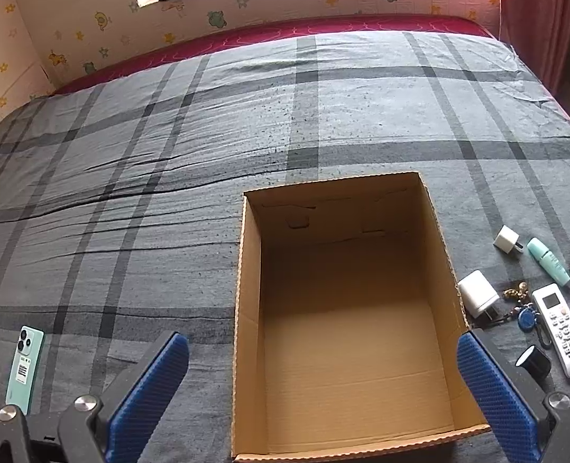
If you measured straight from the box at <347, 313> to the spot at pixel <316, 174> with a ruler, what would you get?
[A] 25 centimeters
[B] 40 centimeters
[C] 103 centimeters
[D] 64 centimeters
A
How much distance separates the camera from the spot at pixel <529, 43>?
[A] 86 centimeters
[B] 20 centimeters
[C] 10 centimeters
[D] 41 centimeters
A
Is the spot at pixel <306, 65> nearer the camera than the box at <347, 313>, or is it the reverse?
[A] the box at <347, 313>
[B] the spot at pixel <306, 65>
A
